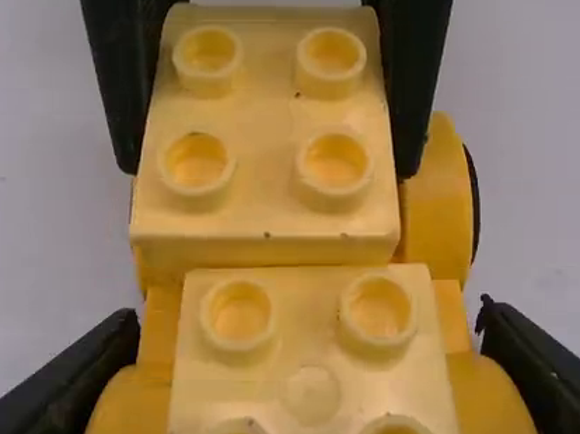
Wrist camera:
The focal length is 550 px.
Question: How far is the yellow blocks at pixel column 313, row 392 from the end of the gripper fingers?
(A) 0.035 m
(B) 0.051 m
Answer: A

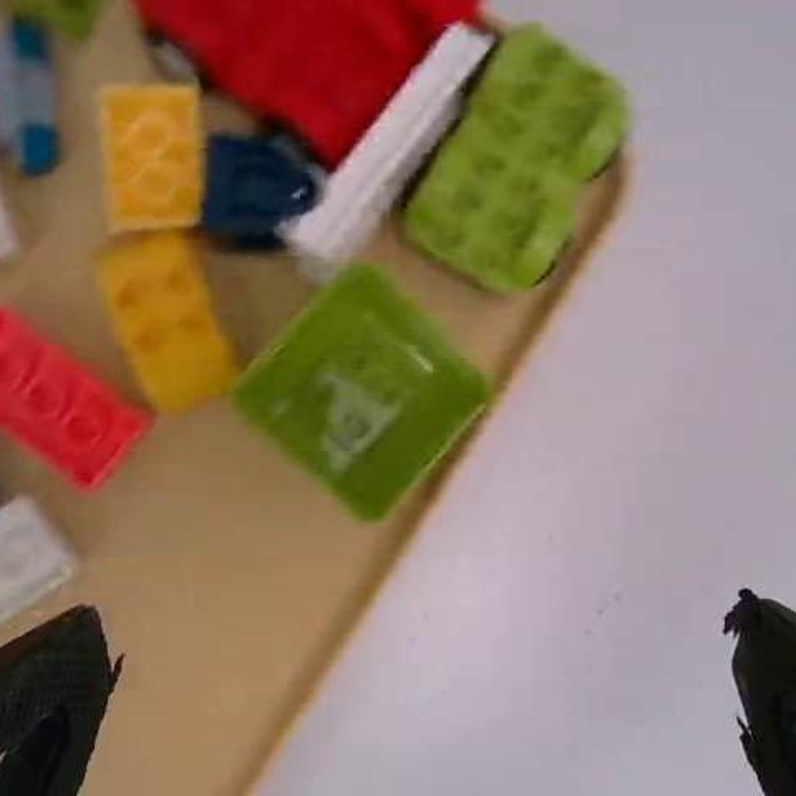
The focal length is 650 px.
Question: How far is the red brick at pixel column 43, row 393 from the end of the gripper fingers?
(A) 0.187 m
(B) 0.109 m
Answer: A

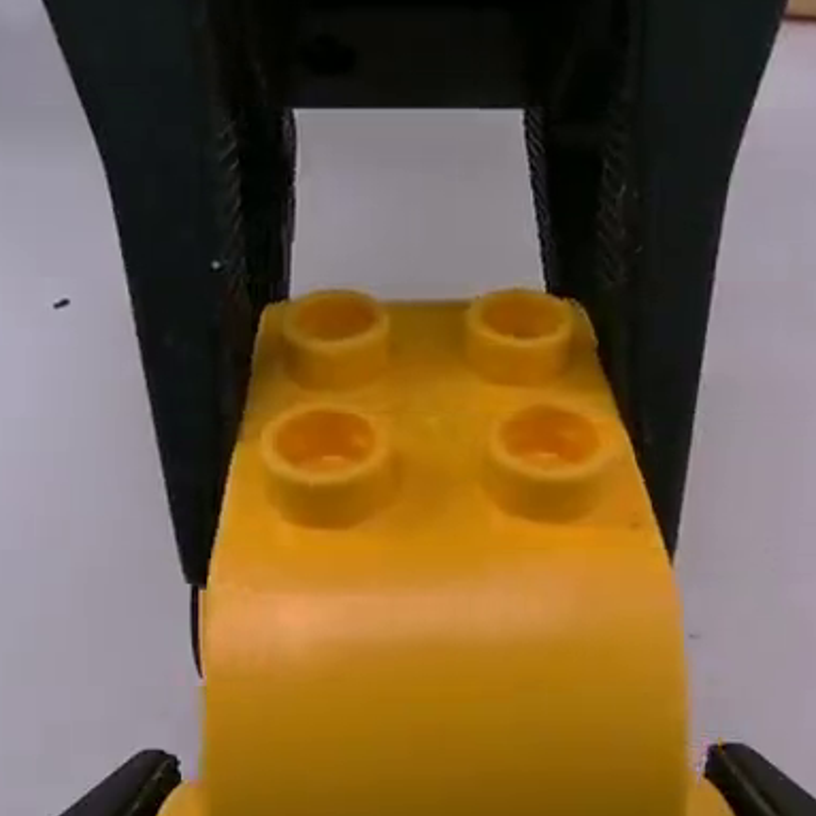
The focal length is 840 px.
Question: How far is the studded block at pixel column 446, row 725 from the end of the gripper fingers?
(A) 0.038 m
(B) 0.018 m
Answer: A

